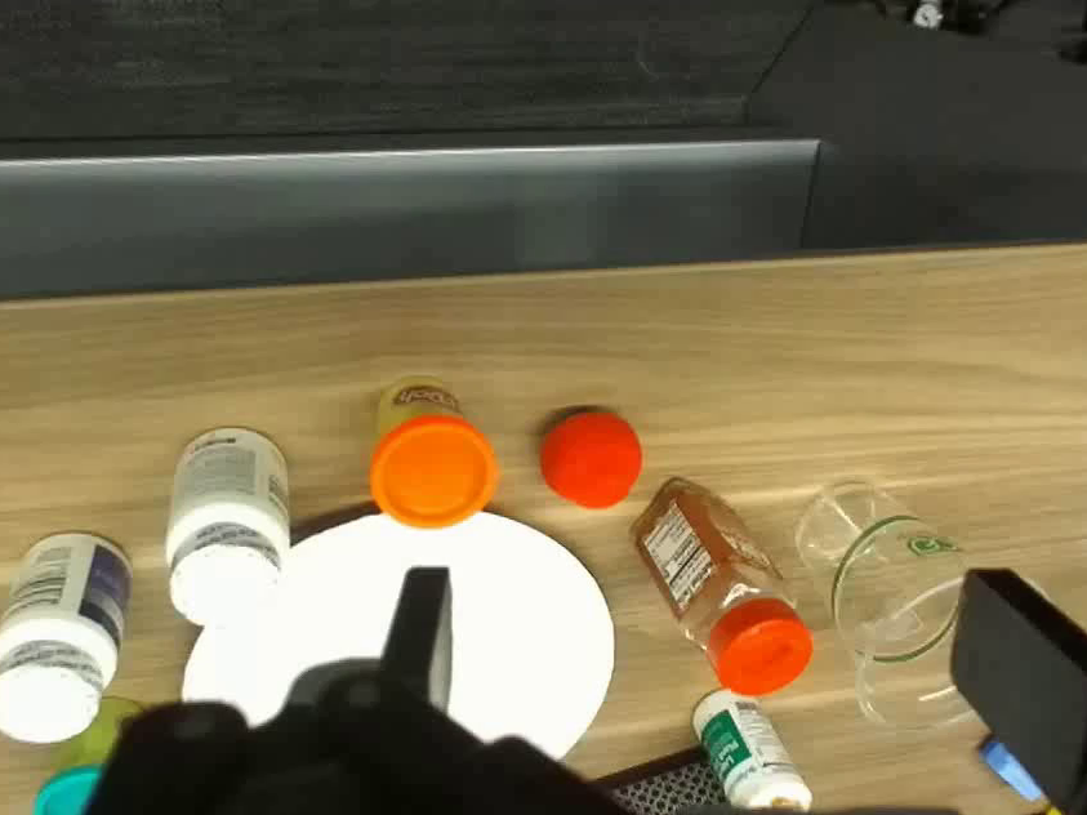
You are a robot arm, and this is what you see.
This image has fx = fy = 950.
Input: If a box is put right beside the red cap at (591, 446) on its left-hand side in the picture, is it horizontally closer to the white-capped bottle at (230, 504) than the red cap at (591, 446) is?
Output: Yes.
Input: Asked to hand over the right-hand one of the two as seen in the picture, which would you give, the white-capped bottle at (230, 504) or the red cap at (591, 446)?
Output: The red cap.
